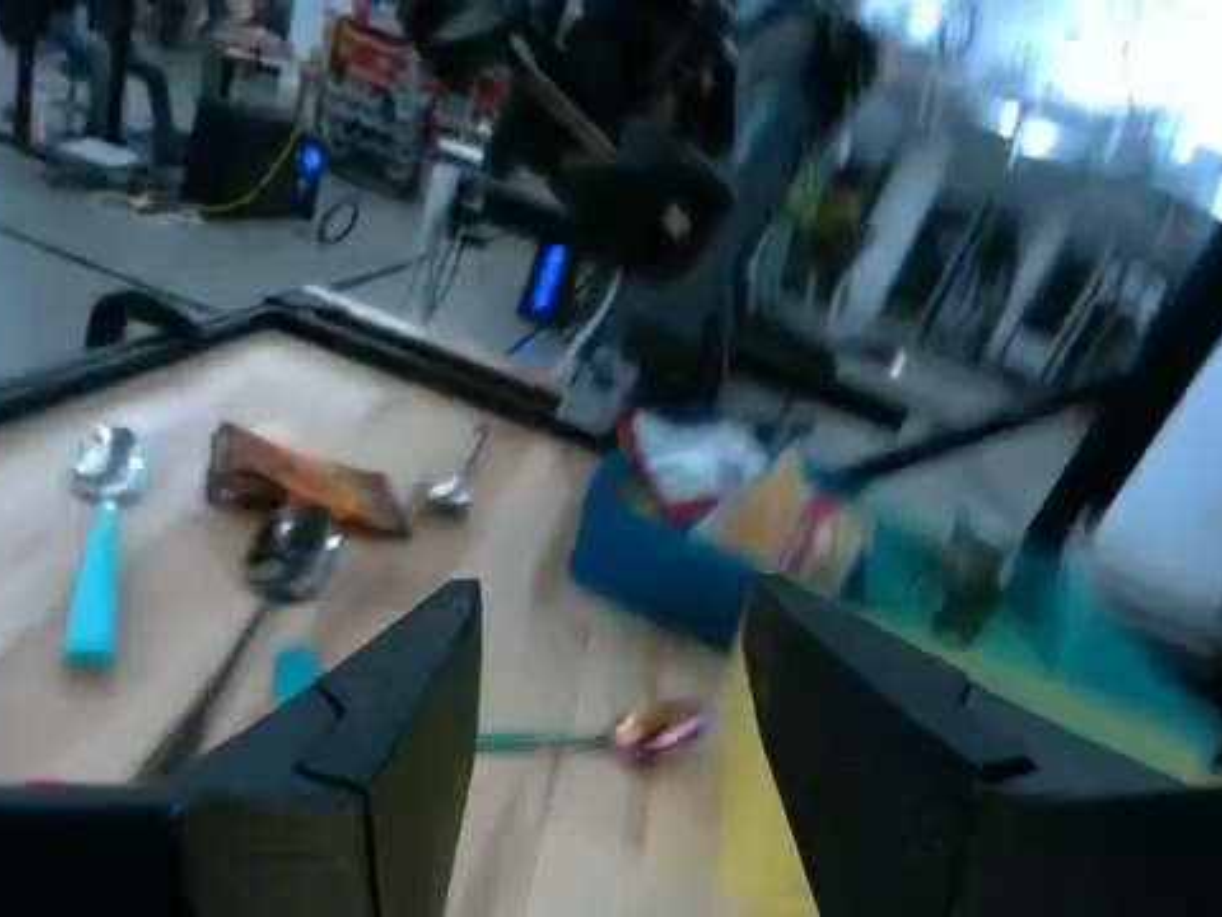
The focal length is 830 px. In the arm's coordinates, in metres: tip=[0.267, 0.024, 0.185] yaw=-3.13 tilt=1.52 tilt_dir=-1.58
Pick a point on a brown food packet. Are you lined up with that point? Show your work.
Brown food packet: pixel (309, 477)
Where the gripper would land if it went straight down: below the image
Offset right in the image ≈ -0.099 m
Offset up in the image ≈ 0.368 m
Image right, in the arm's axes = (cos(yaw), sin(yaw)) = (cos(-3.13), sin(-3.13)) = (-1.000, -0.012)
Image up, in the arm's axes = (-sin(yaw), cos(yaw)) = (0.012, -1.000)
Move = offset right * image right + offset up * image up = -0.099 * (-1.000, -0.012) + 0.368 * (0.012, -1.000) = (0.103, -0.367) m
Target = tip + move = (0.267, 0.024) + (0.103, -0.367) = (0.370, -0.343) m
Distance to move = sqrt(0.103^2 + (-0.367)^2) = 0.381 m
Lined up (within 0.02 m)? 0.381 >= 0.02, so no
